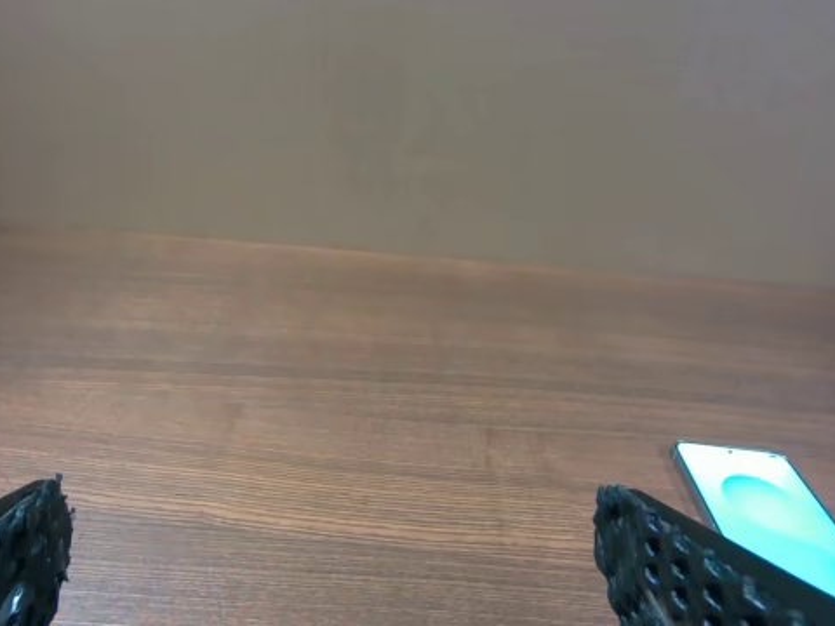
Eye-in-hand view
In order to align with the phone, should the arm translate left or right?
right
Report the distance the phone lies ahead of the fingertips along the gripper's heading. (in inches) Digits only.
6.6
